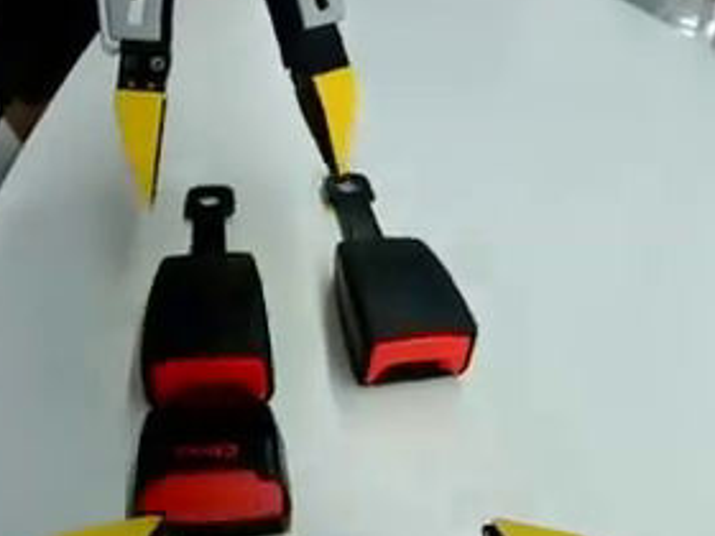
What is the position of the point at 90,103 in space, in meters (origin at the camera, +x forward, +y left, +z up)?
(0.404, 0.223, 0.141)

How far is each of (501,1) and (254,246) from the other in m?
0.77

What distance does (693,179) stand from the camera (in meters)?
0.42

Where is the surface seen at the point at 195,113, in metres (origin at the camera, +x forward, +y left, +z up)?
(0.399, 0.125, 0.121)

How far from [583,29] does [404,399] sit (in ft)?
2.62

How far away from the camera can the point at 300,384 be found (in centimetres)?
22.5

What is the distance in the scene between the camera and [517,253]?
308mm

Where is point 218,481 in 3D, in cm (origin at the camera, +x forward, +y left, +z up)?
(15.5, 4.2, -6.6)

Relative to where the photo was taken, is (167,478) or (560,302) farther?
(560,302)

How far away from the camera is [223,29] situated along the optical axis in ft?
1.86

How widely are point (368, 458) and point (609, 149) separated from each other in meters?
0.36

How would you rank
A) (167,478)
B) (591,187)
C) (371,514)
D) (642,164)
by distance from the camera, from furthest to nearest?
1. (642,164)
2. (591,187)
3. (371,514)
4. (167,478)

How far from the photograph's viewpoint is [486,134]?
16.53 inches

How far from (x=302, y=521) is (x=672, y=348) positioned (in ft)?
0.71

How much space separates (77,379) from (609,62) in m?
0.73

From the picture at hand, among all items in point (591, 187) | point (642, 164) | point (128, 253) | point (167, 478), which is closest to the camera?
point (167, 478)

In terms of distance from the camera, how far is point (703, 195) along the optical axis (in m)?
0.40

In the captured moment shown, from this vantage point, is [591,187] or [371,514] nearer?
[371,514]

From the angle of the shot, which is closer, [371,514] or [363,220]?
[371,514]

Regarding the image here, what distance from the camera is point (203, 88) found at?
43.6 centimetres

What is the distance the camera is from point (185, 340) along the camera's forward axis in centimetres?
19.1

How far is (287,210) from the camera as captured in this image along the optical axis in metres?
0.31

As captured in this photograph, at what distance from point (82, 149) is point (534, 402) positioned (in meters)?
0.34
